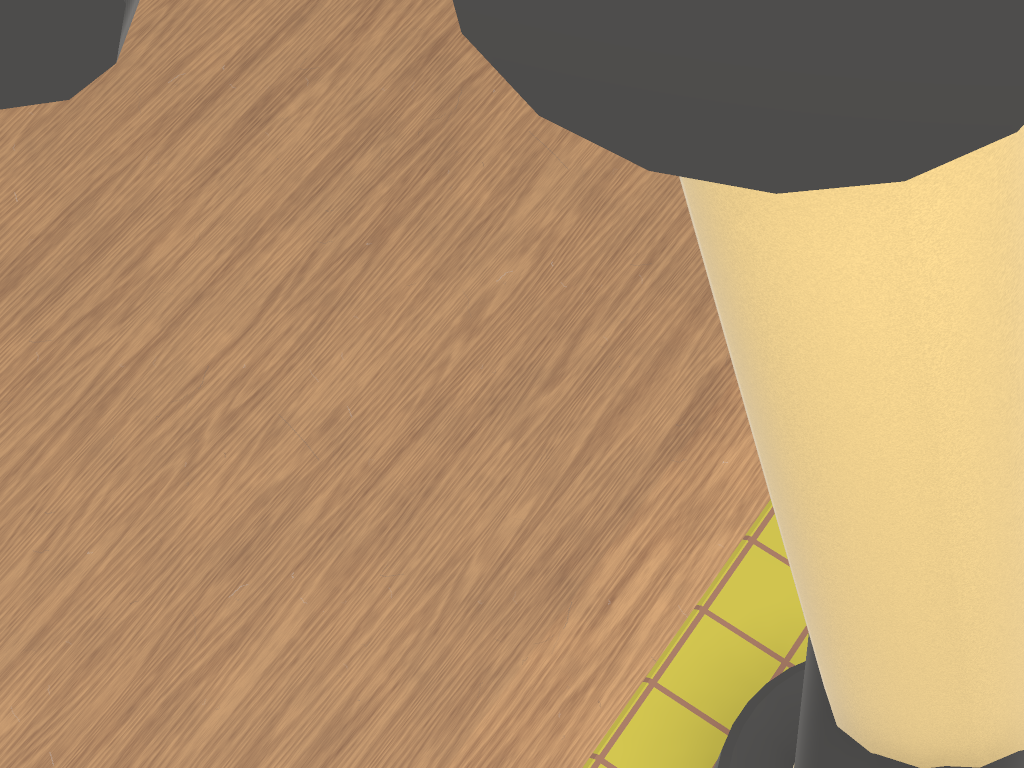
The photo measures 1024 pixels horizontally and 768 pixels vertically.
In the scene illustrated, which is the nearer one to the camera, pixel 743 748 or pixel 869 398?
pixel 869 398

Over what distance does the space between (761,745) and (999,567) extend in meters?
0.266

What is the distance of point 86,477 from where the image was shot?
5.169ft

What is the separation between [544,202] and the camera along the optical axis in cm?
173.9

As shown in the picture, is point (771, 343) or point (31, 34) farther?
point (31, 34)

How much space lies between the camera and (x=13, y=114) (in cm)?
176.1

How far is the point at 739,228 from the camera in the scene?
0.361 meters

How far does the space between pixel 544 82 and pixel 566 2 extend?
20mm

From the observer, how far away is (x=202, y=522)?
156.0 centimetres

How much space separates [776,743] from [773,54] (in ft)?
1.557

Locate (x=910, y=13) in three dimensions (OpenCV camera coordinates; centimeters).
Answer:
(5.8, -5.4, 27.5)

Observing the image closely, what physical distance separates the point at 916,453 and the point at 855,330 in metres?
0.051

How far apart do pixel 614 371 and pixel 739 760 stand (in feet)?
3.113

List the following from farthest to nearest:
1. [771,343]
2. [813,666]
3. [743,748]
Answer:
[743,748] → [813,666] → [771,343]

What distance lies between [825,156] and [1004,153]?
0.187ft

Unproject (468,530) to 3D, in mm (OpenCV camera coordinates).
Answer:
(-36, 122, 1567)

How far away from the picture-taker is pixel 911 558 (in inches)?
17.97

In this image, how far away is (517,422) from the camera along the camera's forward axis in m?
1.621

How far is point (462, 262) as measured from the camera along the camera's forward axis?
1702mm

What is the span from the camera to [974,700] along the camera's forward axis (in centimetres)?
52.7

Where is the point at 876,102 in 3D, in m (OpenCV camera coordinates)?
(0.057, -0.044, 0.293)

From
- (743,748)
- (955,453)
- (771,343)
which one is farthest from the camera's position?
(743,748)
